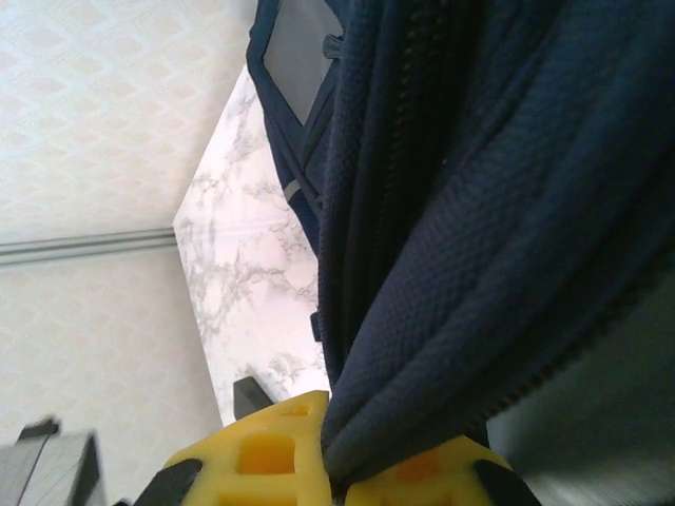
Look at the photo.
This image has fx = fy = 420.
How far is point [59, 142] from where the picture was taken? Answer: 51.5 cm
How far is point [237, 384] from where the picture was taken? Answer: 58.2 cm
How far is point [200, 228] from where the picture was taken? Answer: 69.1 cm
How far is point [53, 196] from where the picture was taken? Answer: 62.0 cm
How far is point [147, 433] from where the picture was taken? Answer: 74.3 cm
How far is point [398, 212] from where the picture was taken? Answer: 6.4 cm
